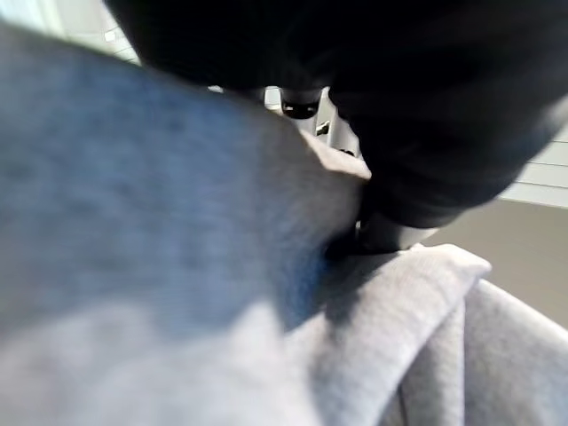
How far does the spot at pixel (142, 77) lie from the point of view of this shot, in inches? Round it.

2 inches

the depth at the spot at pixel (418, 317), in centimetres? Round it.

8 centimetres

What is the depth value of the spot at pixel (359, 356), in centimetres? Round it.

7 centimetres

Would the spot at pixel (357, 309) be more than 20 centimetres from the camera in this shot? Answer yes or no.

No

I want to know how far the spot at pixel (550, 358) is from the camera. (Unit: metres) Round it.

0.09 metres

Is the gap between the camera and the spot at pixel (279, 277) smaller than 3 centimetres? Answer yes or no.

No

